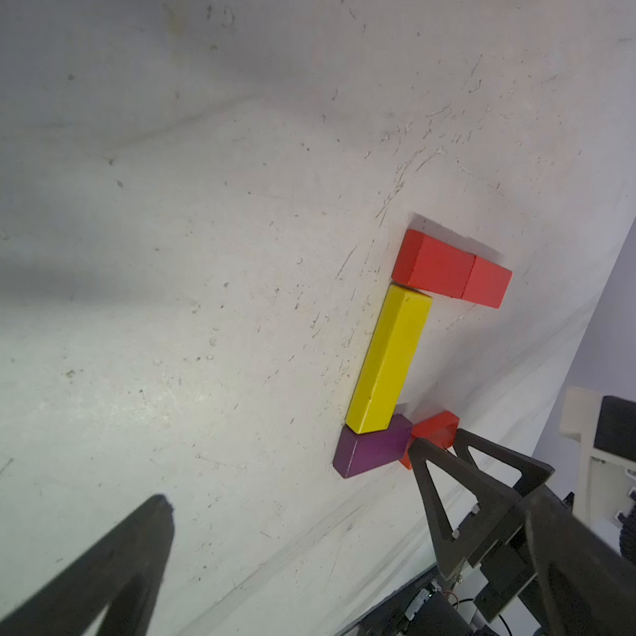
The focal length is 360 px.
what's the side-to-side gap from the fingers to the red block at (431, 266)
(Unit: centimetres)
Right by 4.6 cm

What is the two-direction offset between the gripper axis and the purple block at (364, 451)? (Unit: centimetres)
Right by 0.7 cm, down by 9.3 cm

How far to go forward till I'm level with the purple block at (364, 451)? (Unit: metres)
About 0.108 m

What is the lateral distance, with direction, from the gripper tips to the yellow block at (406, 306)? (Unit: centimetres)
Right by 3.1 cm

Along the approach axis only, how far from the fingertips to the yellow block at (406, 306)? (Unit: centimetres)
About 12.8 cm

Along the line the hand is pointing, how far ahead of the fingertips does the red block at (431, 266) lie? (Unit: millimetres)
About 137 mm

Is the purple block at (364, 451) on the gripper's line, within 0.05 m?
No

